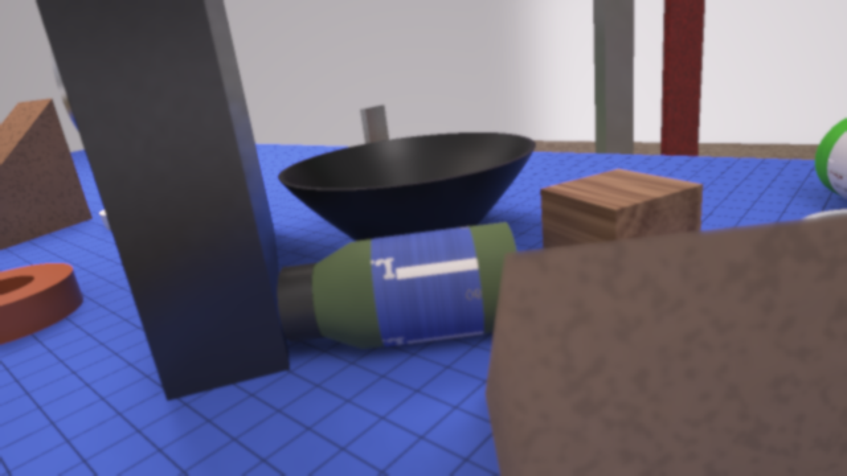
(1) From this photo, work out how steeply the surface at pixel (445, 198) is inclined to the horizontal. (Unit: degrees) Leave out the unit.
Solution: 53
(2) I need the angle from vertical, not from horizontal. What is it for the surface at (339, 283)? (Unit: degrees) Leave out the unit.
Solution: 35
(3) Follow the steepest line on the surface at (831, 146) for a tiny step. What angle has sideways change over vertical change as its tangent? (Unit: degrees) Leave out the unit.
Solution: 22
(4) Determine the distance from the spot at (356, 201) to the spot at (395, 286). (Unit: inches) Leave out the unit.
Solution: 2.8
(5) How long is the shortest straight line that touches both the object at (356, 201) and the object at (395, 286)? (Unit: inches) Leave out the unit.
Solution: 1.2
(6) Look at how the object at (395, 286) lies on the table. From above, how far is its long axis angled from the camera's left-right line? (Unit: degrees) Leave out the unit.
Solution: 3
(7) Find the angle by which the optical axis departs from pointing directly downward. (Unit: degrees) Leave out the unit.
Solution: 71
